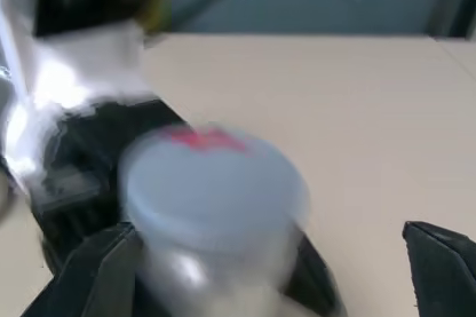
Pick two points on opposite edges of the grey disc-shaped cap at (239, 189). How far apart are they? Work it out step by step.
Physical size ≈ 5.2 cm
Opposite edges: (121, 189), (304, 189)
Size in pixels = 304 − 121 = 183 px
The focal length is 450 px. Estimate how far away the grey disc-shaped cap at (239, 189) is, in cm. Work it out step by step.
Depth = focal length × physical size ÷ size in pixels = 450 × 5.2 ÷ 183 = 12.8 cm
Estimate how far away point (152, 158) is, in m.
0.133
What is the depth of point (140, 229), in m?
0.120
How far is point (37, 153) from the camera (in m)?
0.161
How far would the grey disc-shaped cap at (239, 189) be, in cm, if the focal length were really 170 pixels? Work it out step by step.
Depth = focal length × physical size ÷ size in pixels = 170 × 5.2 ÷ 183 = 4.8 cm
